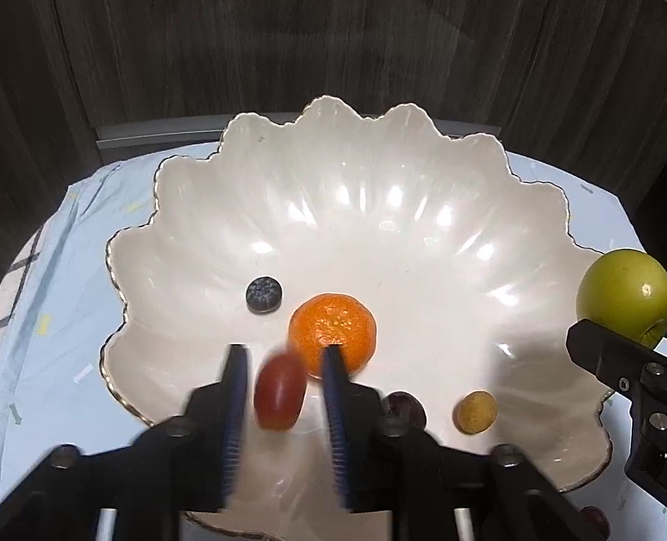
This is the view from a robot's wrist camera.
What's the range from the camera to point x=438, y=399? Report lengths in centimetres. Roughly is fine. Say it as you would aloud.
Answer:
twenty centimetres
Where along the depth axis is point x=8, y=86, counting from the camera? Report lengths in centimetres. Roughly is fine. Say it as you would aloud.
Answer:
thirty-one centimetres
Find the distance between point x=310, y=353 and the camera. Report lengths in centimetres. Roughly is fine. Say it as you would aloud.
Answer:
eighteen centimetres
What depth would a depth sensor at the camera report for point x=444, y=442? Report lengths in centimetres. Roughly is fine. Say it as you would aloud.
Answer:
nineteen centimetres
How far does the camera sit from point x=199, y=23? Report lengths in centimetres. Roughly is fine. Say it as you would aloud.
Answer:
thirty-three centimetres
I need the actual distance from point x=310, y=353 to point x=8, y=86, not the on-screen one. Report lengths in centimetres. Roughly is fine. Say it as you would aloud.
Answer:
fifty-one centimetres
